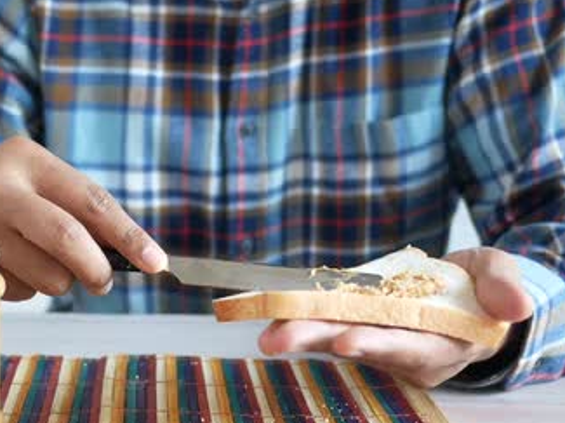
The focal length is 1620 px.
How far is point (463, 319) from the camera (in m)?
0.806
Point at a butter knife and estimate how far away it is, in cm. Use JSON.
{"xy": [249, 274], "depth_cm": 81.8}
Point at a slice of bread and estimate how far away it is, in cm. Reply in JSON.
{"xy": [386, 303], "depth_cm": 79.7}
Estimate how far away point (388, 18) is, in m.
1.153
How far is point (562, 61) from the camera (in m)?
1.100
